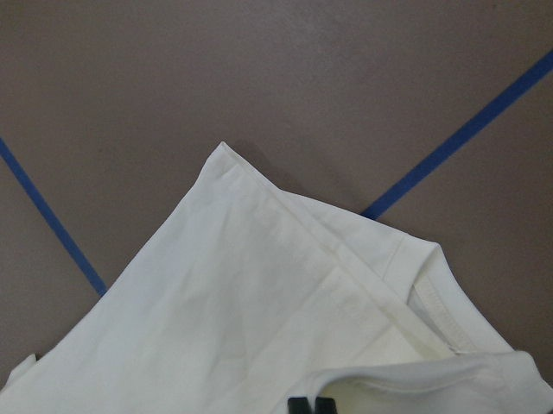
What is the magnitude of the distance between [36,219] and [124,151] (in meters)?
0.103

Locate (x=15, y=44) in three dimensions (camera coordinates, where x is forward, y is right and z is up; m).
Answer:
(0.363, -0.240, 0.148)

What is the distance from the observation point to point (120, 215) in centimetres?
33.0

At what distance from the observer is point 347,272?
0.276 metres

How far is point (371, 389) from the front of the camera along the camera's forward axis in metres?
0.176

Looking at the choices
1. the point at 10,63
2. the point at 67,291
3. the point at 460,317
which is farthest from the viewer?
the point at 10,63

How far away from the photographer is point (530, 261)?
0.259 meters

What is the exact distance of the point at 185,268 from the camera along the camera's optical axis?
0.311m

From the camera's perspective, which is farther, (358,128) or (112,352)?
(112,352)

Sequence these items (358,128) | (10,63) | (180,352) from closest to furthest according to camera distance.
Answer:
(358,128) < (180,352) < (10,63)

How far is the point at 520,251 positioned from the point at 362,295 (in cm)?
10.6

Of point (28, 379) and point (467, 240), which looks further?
point (28, 379)

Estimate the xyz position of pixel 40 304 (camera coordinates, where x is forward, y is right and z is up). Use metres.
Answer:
(0.343, -0.204, -0.085)

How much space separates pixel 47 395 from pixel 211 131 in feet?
0.859

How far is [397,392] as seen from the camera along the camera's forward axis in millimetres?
180

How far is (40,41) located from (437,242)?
0.375 m

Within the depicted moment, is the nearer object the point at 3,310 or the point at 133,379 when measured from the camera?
the point at 133,379

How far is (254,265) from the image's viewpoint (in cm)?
29.0

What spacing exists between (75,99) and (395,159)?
0.272 meters

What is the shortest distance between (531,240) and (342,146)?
139 millimetres

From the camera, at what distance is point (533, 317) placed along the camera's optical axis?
257 mm

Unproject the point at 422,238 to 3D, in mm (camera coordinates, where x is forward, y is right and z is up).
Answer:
(275, 99, -23)

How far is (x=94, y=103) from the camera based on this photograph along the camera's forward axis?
341 mm
